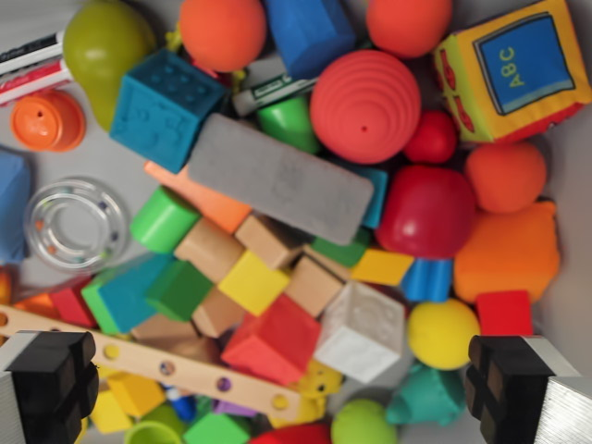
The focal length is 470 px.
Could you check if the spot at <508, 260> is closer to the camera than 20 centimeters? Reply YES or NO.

NO

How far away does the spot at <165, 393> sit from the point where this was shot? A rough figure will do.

Its depth is about 45 centimeters.

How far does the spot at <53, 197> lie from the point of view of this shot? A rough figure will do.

About 40 centimeters from the camera.

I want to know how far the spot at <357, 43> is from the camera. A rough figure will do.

Somewhere near 37 centimeters.

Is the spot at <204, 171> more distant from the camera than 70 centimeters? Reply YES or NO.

NO

